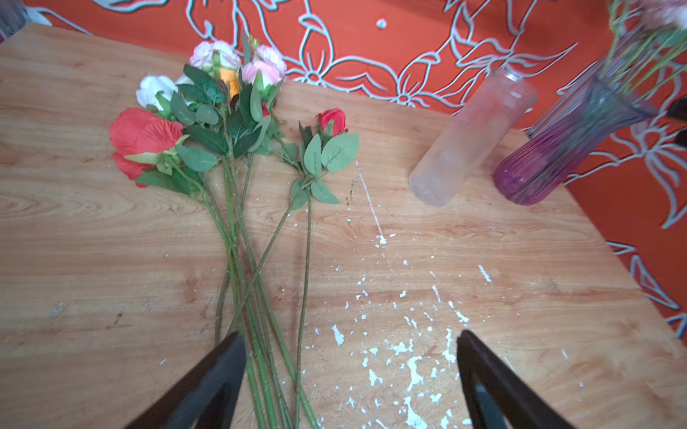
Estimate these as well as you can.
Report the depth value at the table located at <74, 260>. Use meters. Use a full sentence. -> In camera coordinates, the table located at <74, 260> has a depth of 0.241 m.
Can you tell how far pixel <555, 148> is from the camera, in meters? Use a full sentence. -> Pixel <555, 148> appears at a camera distance of 0.430 m.
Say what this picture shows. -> Long-stemmed flowers lie on a worn wooden table near a frosted vase and a purple vase, with two dark gripper fingers at the bottom edge.
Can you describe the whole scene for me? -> A wooden tabletop with pale worn patches holds a bunch of long-stemmed flowers in red, white and pink on the left. A frosted clear vase and a purple vase with flowers in it stand at the upper right. Behind them is a red surface with white floral line patterns, and two blurry dark gripper fingers reach in from the bottom.
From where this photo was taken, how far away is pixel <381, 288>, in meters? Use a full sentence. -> The estimated depth of pixel <381, 288> from the camera is 0.319 m.
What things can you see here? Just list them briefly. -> Artificial-looking flowers, two vases, a wooden table, gripper fingers
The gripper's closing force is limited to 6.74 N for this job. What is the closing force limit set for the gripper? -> 6.74 N
